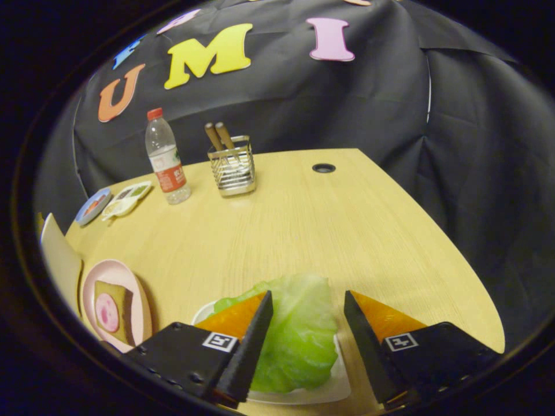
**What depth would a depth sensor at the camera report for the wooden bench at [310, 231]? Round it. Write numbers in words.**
Twenty-seven centimetres

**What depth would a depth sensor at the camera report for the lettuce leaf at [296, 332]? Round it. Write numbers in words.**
Thirteen centimetres

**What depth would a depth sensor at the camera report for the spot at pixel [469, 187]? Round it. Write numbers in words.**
Thirty-six centimetres

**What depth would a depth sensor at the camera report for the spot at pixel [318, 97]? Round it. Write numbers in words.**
Fifty-seven centimetres

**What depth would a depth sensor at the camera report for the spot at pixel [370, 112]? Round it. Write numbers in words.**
Fifty-eight centimetres

